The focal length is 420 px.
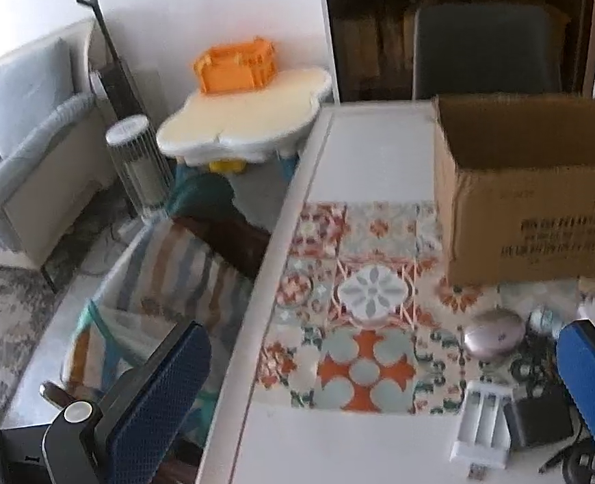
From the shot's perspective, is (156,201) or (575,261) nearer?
(575,261)

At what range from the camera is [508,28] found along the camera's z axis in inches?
33.49

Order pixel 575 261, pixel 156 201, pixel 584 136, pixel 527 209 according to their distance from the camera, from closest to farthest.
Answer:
1. pixel 527 209
2. pixel 575 261
3. pixel 584 136
4. pixel 156 201

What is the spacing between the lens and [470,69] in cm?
91.2

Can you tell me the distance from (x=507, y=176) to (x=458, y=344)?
0.557 feet

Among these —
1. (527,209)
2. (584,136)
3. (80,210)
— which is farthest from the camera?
(80,210)

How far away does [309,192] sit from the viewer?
601mm

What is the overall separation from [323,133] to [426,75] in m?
0.41

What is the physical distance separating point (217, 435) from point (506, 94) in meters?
0.98

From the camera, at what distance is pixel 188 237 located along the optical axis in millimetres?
524

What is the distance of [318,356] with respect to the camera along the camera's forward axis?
16.05 inches

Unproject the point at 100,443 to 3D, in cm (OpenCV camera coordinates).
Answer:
(-4.1, 4.0, 7.1)

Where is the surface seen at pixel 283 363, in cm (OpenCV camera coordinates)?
(-1.7, 12.1, 40.9)

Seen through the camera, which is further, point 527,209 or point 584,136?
point 584,136

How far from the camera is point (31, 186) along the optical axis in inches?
57.33

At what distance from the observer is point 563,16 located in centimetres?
103.6

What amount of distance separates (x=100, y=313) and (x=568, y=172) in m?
0.47

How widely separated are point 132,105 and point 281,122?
83.5cm

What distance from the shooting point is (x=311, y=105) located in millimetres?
1356

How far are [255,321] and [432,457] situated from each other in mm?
232

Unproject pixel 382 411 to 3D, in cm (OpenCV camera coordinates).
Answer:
(7.0, 15.2, 35.0)

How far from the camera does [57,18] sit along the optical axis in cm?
171.3

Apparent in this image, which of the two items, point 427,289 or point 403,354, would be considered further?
point 427,289
